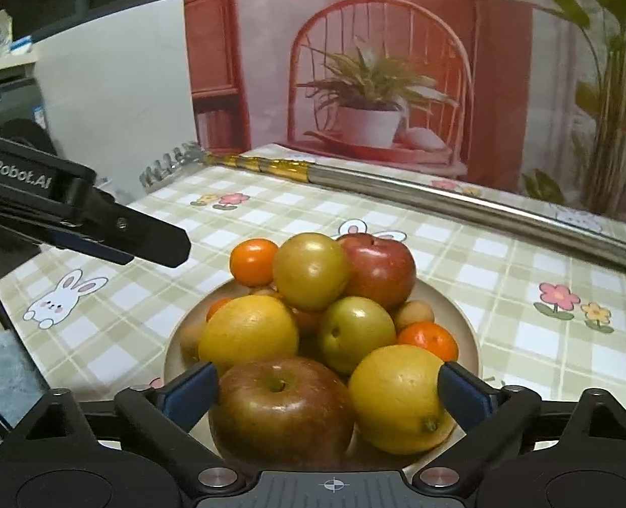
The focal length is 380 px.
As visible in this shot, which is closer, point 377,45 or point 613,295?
point 613,295

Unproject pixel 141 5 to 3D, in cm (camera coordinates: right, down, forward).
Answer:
(-65.4, -95.0, 109.4)

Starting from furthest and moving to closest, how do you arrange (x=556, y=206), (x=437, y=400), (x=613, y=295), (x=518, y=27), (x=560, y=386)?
1. (x=518, y=27)
2. (x=556, y=206)
3. (x=613, y=295)
4. (x=560, y=386)
5. (x=437, y=400)

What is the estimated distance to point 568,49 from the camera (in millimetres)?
493

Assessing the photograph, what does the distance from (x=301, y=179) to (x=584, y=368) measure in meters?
0.438

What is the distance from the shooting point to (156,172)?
0.702m

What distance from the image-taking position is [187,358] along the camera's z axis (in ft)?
0.756

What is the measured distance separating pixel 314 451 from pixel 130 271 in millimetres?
317

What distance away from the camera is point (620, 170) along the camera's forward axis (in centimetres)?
53.2

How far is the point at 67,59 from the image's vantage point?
113.5cm

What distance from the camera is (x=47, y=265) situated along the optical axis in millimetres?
396

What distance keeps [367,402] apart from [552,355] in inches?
6.49

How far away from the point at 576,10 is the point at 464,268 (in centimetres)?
57.2

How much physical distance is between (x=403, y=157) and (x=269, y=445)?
742mm

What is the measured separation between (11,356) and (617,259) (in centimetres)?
63.2

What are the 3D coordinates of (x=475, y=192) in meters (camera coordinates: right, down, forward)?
(0.232, -0.091, 0.504)

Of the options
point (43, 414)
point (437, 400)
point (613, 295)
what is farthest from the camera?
point (613, 295)

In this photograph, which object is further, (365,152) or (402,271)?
(365,152)

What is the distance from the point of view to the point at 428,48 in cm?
63.4

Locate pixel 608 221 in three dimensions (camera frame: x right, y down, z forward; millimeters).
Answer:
(419, -55, 417)

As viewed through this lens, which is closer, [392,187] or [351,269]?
[351,269]

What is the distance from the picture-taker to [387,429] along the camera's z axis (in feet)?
0.508

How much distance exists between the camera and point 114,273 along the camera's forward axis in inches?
14.35
